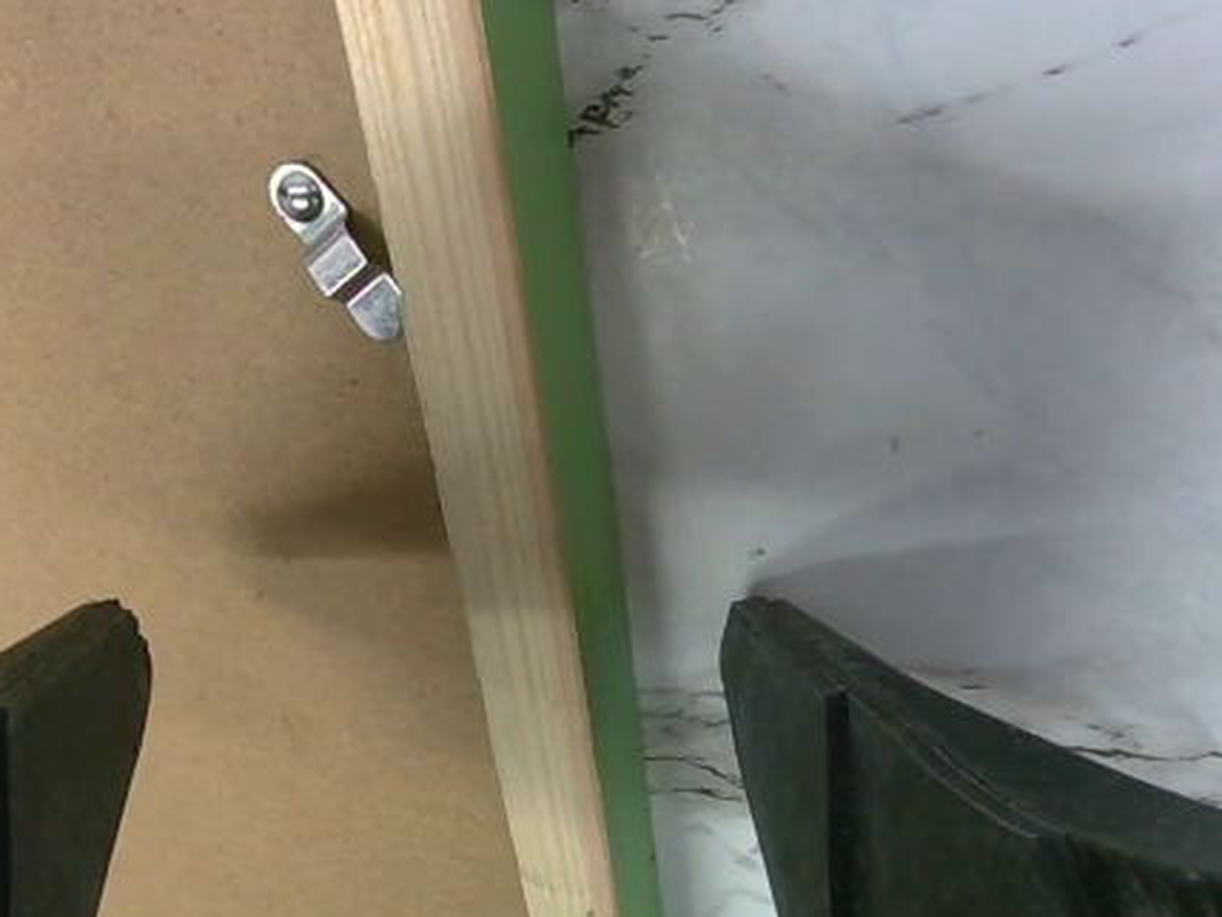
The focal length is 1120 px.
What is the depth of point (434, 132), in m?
0.11
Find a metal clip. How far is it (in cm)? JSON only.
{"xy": [311, 209], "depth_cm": 13.5}
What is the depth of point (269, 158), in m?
0.14
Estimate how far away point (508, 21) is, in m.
0.11
